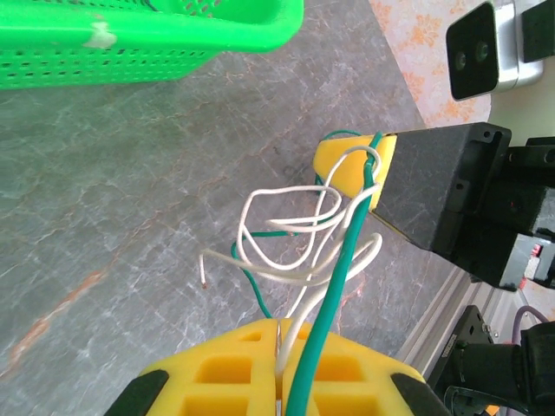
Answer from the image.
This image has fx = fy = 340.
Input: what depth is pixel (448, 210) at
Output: Around 6.1 inches
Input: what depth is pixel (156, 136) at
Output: Around 9.2 inches
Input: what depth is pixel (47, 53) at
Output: Around 5.7 inches
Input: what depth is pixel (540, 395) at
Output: Around 11.8 inches
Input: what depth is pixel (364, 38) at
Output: Around 19.6 inches
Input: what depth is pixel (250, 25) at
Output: Around 6.9 inches
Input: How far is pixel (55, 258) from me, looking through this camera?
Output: Around 6.9 inches
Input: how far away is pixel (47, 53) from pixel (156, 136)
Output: Around 3.6 inches
